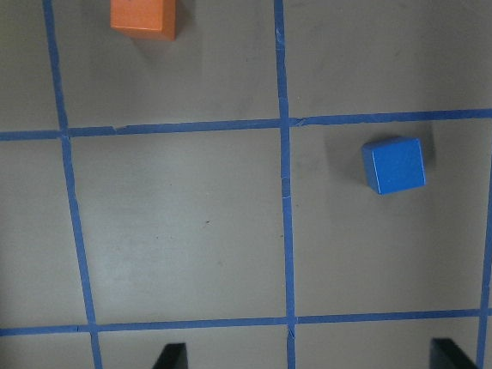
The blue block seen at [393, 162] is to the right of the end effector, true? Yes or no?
yes

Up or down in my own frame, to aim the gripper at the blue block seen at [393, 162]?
up

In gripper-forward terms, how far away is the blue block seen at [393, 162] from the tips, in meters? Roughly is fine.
0.25

